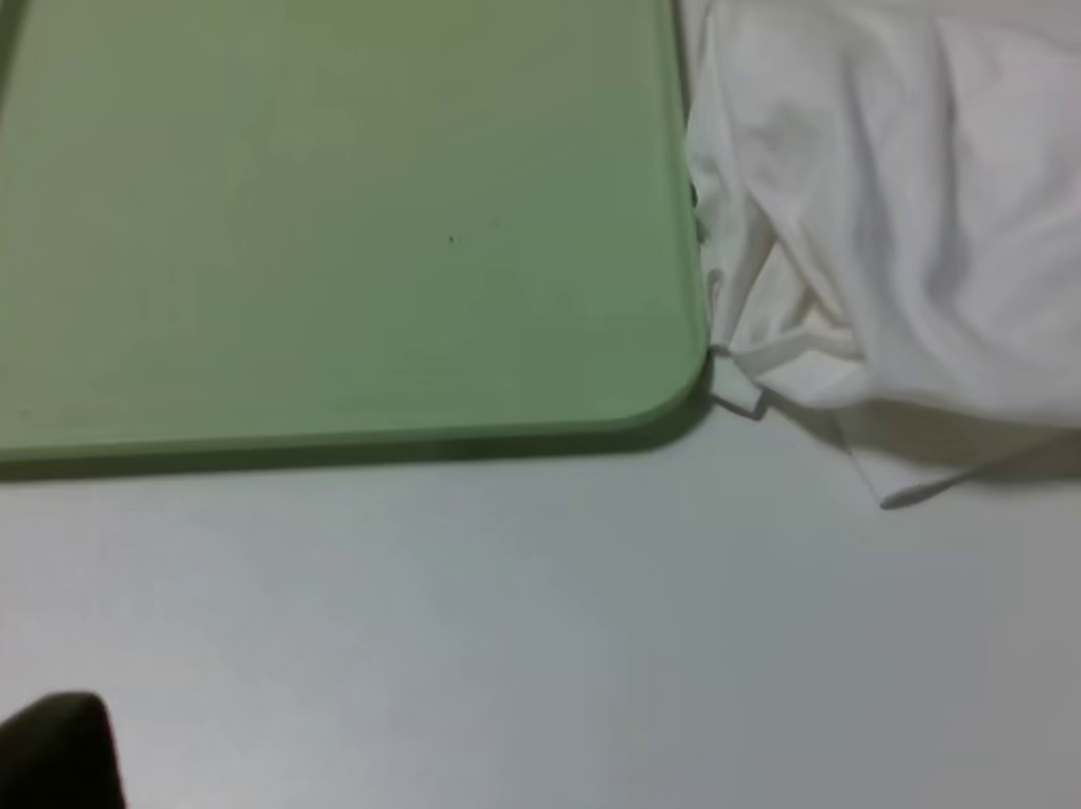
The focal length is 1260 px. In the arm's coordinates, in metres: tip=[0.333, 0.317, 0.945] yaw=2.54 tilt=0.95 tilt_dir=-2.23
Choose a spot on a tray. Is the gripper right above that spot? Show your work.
Tray: at (312, 203)
Where the gripper would land: below the picture
Offset right in the picture ≈ -0.079 m
Offset up in the picture ≈ 0.247 m
Picture right, in the arm's axes = (cos(yaw), sin(yaw)) = (cos(2.54), sin(2.54)) = (-0.824, 0.566)
Picture up, in the arm's axes = (-sin(yaw), cos(yaw)) = (-0.566, -0.824)
Move = offset right × picture right + offset up × picture up = -0.079 × (-0.824, 0.566) + 0.247 × (-0.566, -0.824) = (-0.075, -0.248) m
New position = tip + move = (0.333, 0.317) + (-0.075, -0.248) = (0.258, 0.069) m
Distance to move = √((-0.075)² + (-0.248)²) = 0.259 m
Lined up (within 0.02 m)? 0.259 ≥ 0.02, so no
